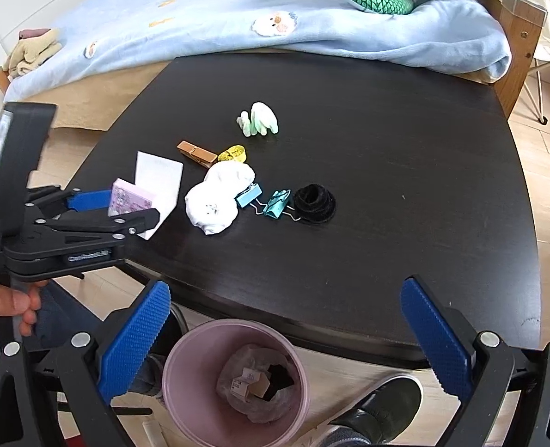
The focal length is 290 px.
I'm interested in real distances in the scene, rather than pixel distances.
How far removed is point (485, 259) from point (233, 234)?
23.4cm

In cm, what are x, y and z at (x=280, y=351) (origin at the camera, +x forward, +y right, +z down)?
(51.3, 0.9, 24.8)

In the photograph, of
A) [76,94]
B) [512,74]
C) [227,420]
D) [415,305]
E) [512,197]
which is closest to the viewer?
[415,305]

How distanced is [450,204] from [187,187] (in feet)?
0.890

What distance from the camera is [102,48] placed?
1.760 ft

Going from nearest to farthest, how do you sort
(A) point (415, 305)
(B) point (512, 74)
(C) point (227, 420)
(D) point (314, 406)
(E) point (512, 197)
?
(A) point (415, 305) → (E) point (512, 197) → (B) point (512, 74) → (C) point (227, 420) → (D) point (314, 406)

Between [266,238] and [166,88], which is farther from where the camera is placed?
[166,88]

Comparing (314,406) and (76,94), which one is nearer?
(314,406)

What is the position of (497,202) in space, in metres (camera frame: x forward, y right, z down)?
(0.226, 0.227, -0.016)

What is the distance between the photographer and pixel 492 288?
18.9cm

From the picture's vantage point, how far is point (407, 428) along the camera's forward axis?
0.417 metres

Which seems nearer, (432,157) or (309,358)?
(432,157)

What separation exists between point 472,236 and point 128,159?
1.345ft

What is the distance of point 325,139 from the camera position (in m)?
0.301

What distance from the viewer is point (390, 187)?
257 millimetres

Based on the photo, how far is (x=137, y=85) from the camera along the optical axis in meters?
0.593

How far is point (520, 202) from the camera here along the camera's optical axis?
22.0 centimetres

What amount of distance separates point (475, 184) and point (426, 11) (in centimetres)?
34.7

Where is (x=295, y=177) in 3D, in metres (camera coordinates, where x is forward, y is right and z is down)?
(0.280, 0.020, -0.045)

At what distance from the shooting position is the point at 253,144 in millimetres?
313

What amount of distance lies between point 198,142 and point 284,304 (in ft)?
0.729

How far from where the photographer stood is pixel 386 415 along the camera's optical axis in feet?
1.306

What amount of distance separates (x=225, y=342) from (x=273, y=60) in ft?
1.601
